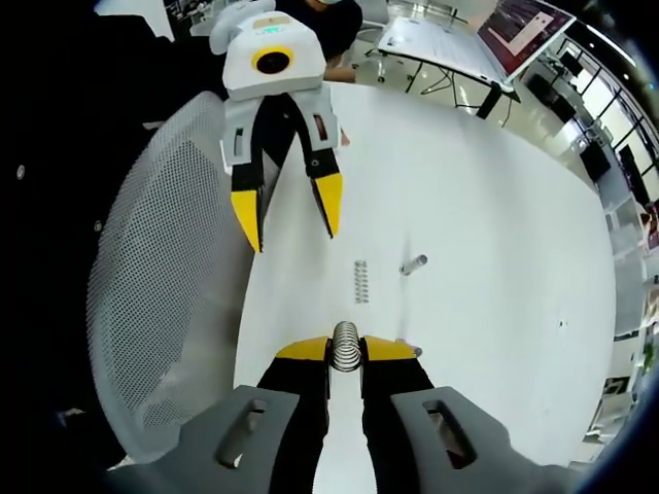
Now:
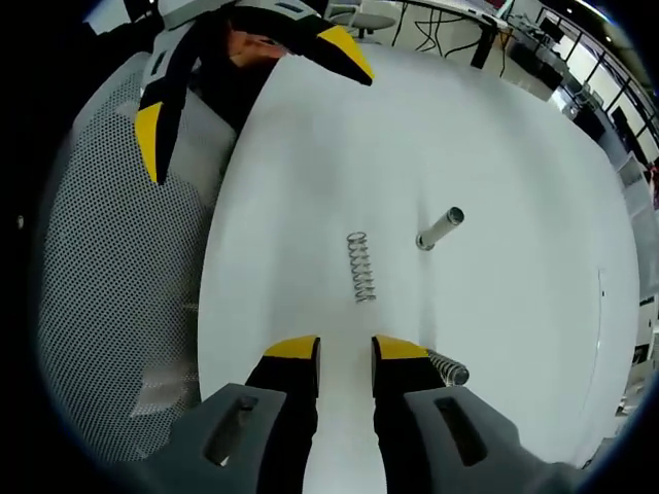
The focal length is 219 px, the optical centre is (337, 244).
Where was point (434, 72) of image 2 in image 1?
[439, 123]
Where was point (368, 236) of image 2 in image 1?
[367, 262]
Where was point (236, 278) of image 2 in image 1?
[276, 282]
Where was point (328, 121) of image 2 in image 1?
[348, 171]
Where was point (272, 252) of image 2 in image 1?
[303, 267]
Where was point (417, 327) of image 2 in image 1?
[393, 326]
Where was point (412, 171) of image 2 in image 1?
[404, 219]
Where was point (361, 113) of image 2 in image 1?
[374, 166]
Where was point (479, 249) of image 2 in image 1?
[444, 279]
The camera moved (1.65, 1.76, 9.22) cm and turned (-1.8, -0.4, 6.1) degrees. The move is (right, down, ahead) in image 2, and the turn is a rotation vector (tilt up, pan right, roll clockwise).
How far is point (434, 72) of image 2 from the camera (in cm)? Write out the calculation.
Match in image 1: (439, 123)
Lens distortion: too large to triangulate
Estimated depth ≈ 26.6 cm
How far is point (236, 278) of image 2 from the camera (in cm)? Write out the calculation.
Match in image 1: (276, 282)
Lens distortion: too large to triangulate
Estimated depth ≈ 16.7 cm
